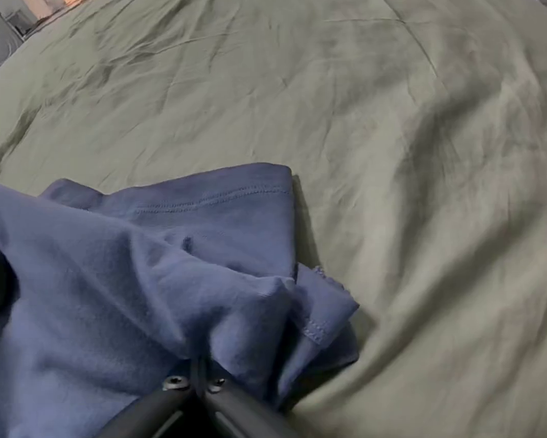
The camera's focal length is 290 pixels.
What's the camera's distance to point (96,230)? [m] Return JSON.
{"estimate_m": 0.102}
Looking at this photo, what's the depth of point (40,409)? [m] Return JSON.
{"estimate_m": 0.077}
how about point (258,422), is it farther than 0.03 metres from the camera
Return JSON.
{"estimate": true}
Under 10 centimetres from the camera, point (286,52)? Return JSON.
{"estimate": false}
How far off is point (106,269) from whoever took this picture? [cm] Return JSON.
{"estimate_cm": 9.6}
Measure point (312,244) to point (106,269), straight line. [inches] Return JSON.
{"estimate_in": 3.4}
